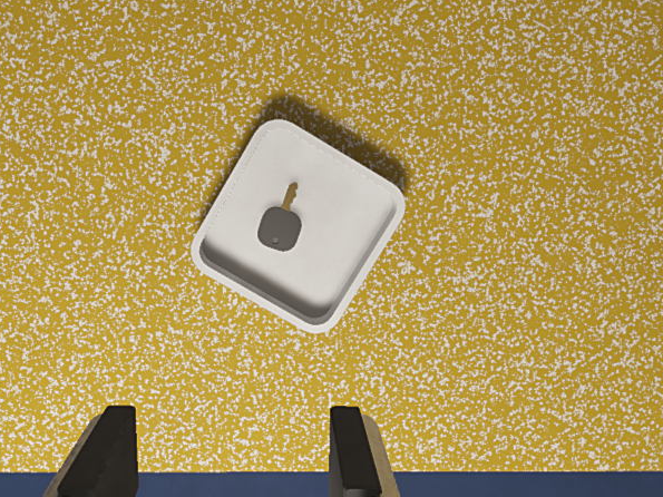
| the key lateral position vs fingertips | right: 1.1 centimetres |
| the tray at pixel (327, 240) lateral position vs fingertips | right: 4.0 centimetres |
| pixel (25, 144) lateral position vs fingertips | left: 15.4 centimetres |
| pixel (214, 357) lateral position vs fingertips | left: 3.5 centimetres |
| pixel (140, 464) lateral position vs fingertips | left: 8.6 centimetres |
